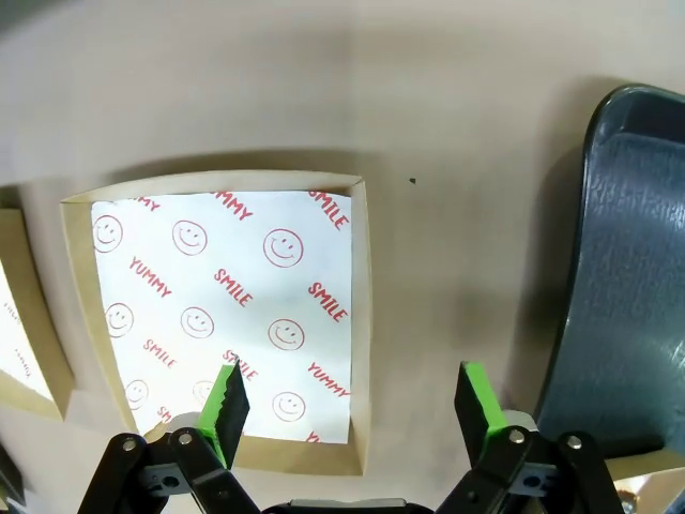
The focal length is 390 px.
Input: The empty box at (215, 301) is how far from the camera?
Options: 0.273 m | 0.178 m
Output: 0.178 m
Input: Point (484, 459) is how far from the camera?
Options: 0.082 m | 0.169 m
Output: 0.082 m
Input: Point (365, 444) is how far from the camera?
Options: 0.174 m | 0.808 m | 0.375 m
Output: 0.174 m
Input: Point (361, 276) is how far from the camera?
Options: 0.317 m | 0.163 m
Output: 0.163 m
